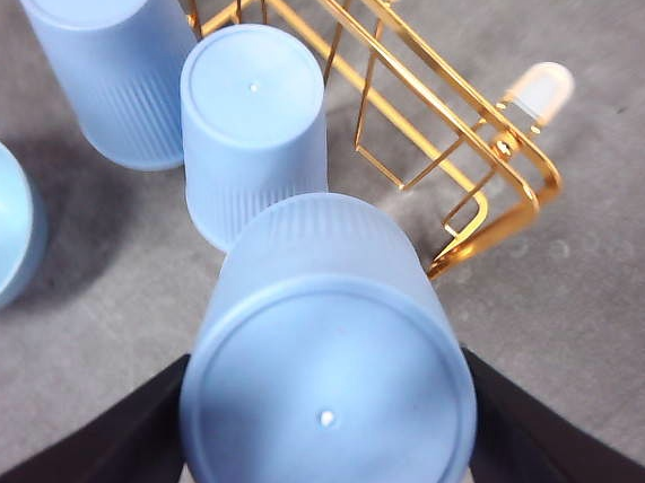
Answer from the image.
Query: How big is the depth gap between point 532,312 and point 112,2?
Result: Around 12.4 cm
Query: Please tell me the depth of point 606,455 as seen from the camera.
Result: Around 7.6 cm
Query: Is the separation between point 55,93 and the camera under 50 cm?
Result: Yes
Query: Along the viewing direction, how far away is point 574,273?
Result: Around 33.2 cm
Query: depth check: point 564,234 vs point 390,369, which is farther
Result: Point 564,234
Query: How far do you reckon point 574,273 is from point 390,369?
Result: Around 28.4 cm
